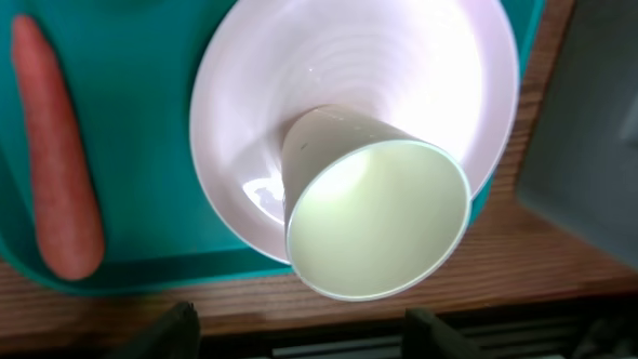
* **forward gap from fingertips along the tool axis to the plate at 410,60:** 14.0cm
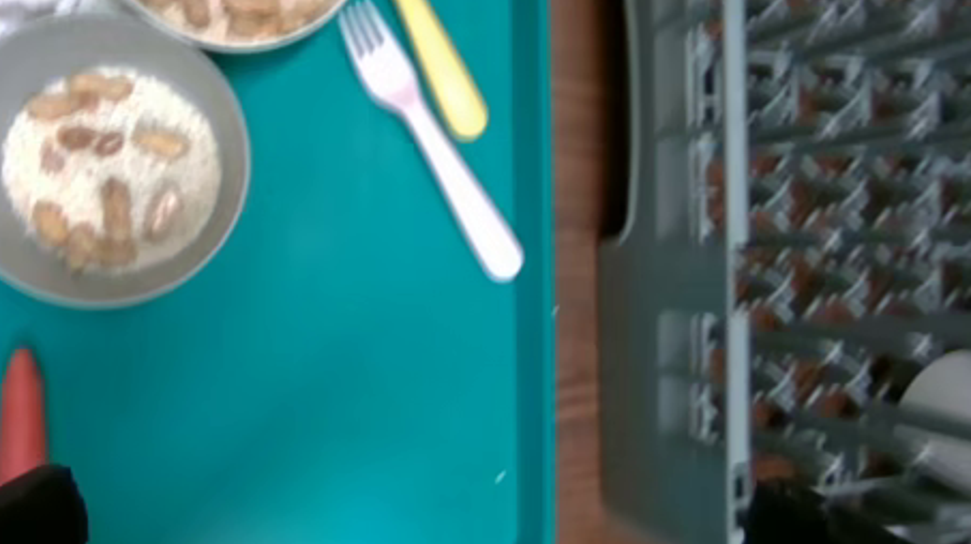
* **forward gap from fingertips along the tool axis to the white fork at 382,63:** 28.8cm
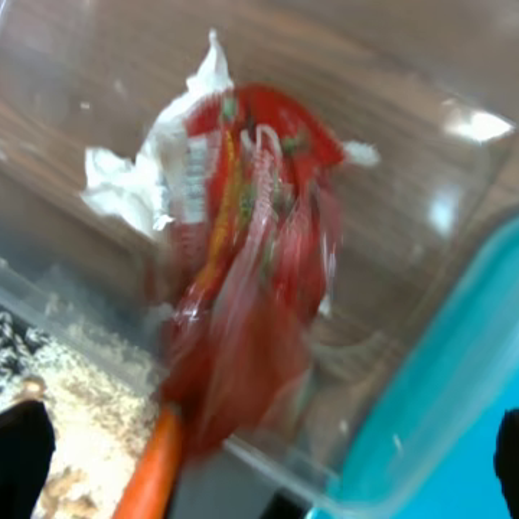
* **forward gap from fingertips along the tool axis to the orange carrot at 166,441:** 12.2cm
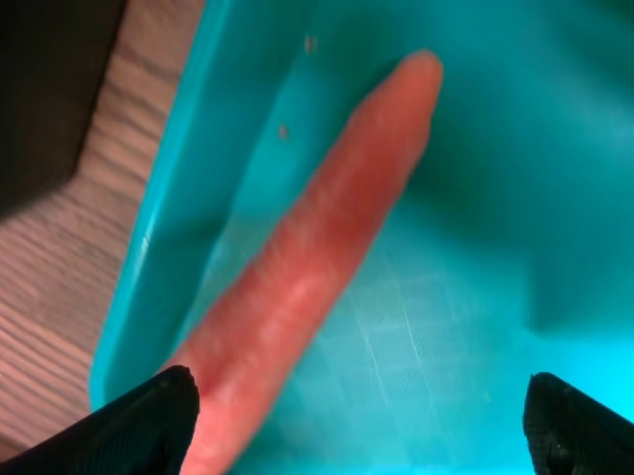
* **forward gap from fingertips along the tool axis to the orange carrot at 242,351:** 1.8cm
